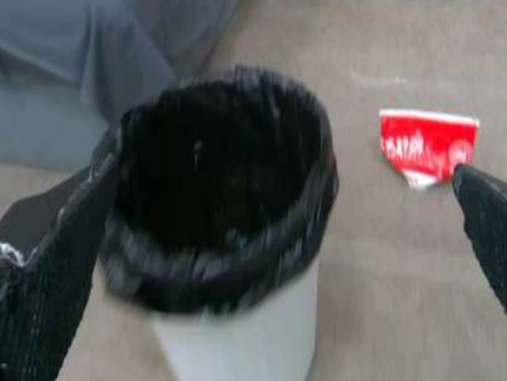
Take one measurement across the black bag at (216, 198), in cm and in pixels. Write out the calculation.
Real span ≈ 23.2 cm
Edges: (208, 77), (225, 311)
Span in pixels = sqrt((225 - 208)^2 + (311 - 77)^2) = 235 px
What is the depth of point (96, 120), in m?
0.737
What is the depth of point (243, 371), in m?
0.401
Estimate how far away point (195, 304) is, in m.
0.324
